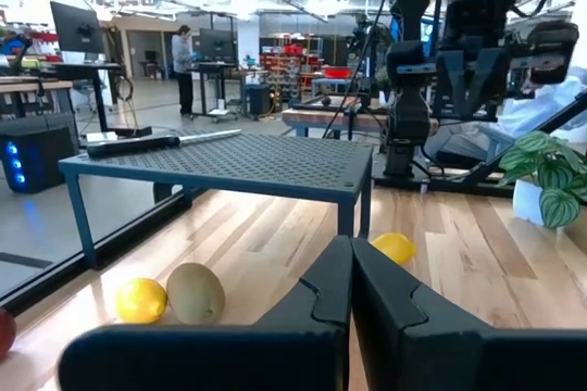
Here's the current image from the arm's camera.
**Question:** In the gripper's frame of reference, is the yellow fruit at pixel (140, 298) up or down from the jaws' axis, and how much, in centimetres? Positive means down.
**Answer:** 16.7

**Question:** Give the sideways, vertical and forward/back distances from the fingertips to the dull brownish-green roundish fruit at pixel (194, 287). Give it in centimetres. Positive means right and down and forward.
**Answer:** [-14.4, 16.2, 22.2]

**Question:** I need to line up with the yellow fruit at pixel (140, 298). How far sideways, in centimetres? Positive means right.
**Answer:** -19.5

**Question:** The yellow fruit at pixel (140, 298): still ahead of the fingertips after they advance 9cm in the direction they face?
**Answer:** yes

